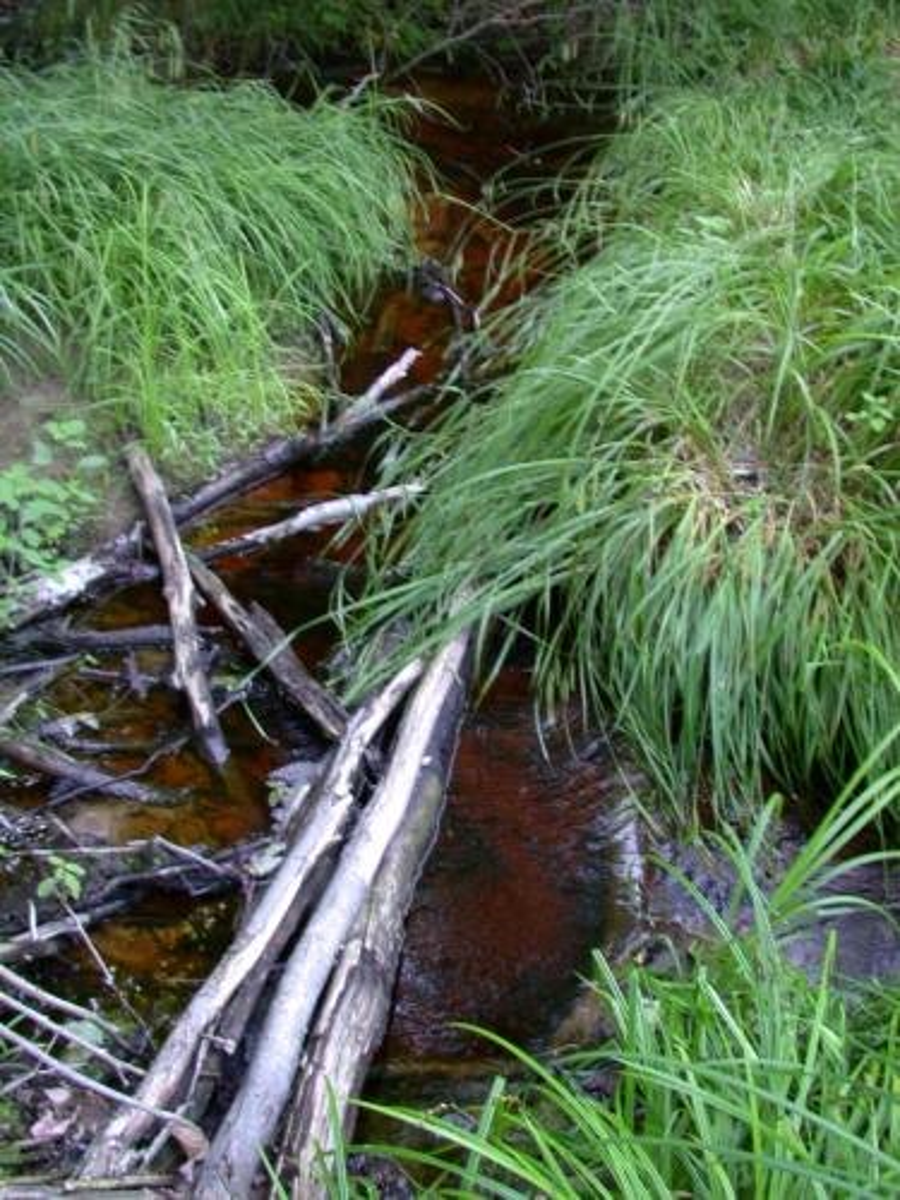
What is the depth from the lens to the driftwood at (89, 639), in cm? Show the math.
Edges: (7, 644), (171, 636)
Actual size across the view ≈ 37.4 cm
Size in the image = √((171 − 7)² + (644 − 636)²) = 164 px
Focal length ≈ 1510 px
Depth = focal length × actual size ÷ size in the image = 1510 × 37.4 ÷ 164 = 344.4 cm
